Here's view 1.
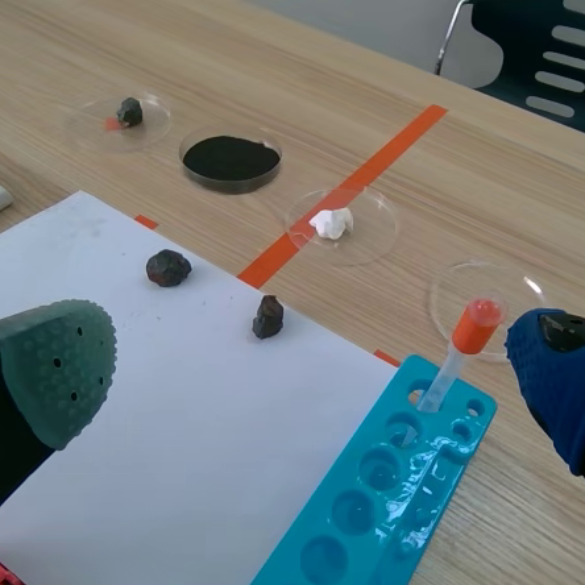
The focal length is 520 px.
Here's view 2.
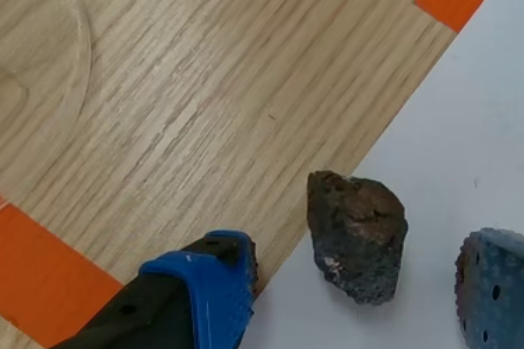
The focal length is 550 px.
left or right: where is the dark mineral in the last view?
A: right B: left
A

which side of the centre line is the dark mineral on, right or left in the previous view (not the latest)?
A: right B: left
B

